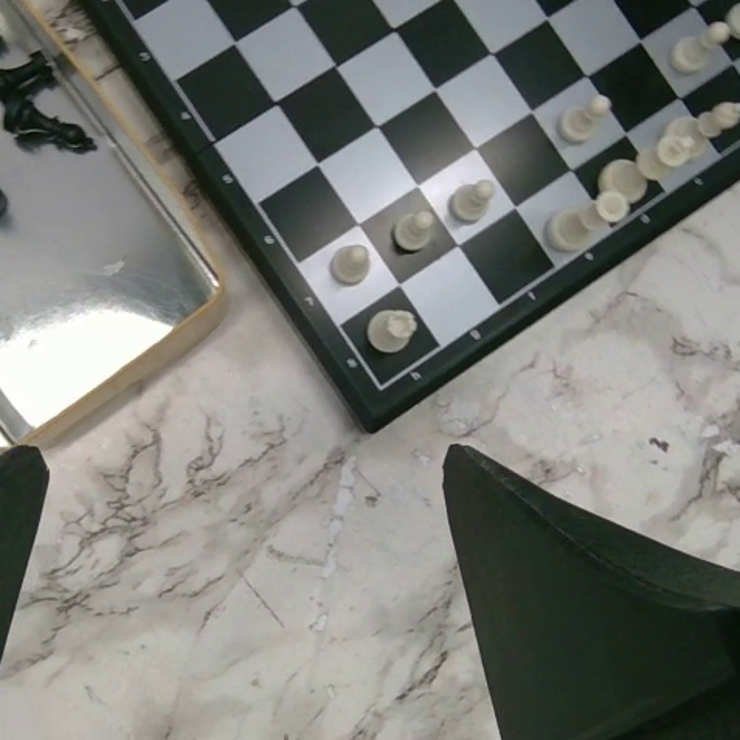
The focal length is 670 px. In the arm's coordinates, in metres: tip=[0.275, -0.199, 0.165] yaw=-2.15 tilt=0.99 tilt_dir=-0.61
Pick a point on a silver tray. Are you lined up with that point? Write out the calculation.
Silver tray: pixel (28, 312)
Where the gripper would land if lowered vertically: (237, 456)
Error right in the picture ≈ -0.092 m
Error up in the picture ≈ 0.062 m
Picture right, in the arm's axes = (cos(yaw), sin(yaw)) = (cos(-2.15), sin(-2.15)) = (-0.547, -0.837)
Picture up, in the arm's axes = (-sin(yaw), cos(yaw)) = (0.837, -0.547)
Move = error right * picture right + error up * picture up = -0.092 * (-0.547, -0.837) + 0.062 * (0.837, -0.547) = (0.102, 0.043) m
Target = tip + move = (0.275, -0.199) + (0.102, 0.043) = (0.377, -0.156) m
Distance to move = sqrt(0.102^2 + 0.043^2) = 0.111 m
Lined up (within 0.02 m)? 0.111 >= 0.02, so no
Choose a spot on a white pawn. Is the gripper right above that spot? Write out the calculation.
White pawn: pixel (580, 118)
Where the gripper would land if lowered vertically: (237, 456)
Error right in the picture ≈ 0.148 m
Error up in the picture ≈ 0.146 m
Picture right, in the arm's axes = (cos(yaw), sin(yaw)) = (cos(-2.15), sin(-2.15)) = (-0.547, -0.837)
Picture up, in the arm's axes = (-sin(yaw), cos(yaw)) = (0.837, -0.547)
Move = error right * picture right + error up * picture up = 0.148 * (-0.547, -0.837) + 0.146 * (0.837, -0.547) = (0.041, -0.204) m
Target = tip + move = (0.275, -0.199) + (0.041, -0.204) = (0.316, -0.403) m
Distance to move = sqrt(0.041^2 + (-0.204)^2) = 0.208 m
Lined up (within 0.02 m)? 0.208 >= 0.02, so no
